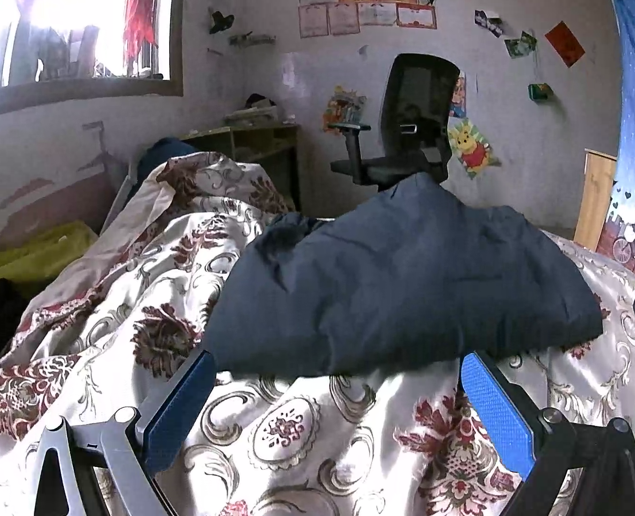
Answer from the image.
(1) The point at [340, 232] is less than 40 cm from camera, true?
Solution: Yep.
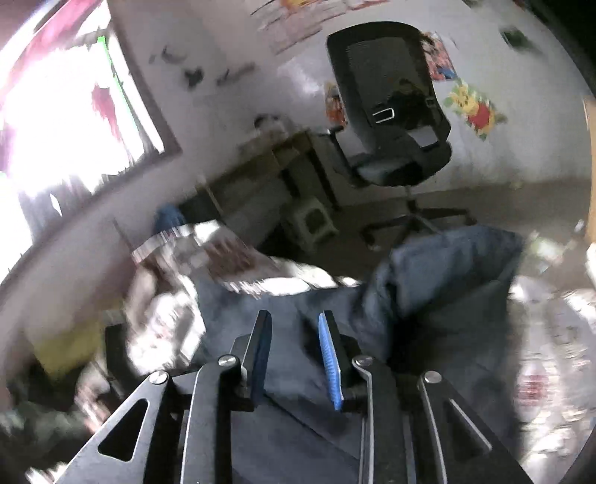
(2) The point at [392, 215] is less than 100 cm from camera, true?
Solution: Nope.
